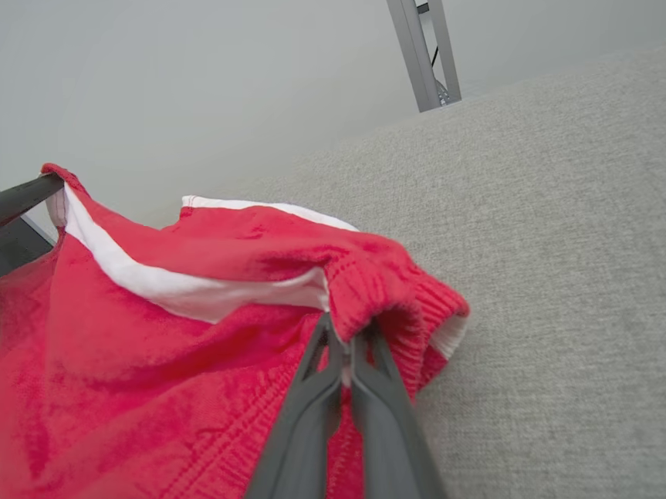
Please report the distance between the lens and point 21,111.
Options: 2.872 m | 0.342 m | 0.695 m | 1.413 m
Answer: 0.695 m
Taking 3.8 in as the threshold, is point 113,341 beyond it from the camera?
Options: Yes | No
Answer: Yes
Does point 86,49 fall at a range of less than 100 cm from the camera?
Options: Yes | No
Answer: Yes
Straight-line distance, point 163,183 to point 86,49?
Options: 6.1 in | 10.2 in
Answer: 10.2 in
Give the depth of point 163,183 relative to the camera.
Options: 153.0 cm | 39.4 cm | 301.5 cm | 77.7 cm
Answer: 77.7 cm
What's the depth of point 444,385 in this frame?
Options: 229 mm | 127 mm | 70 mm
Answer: 127 mm
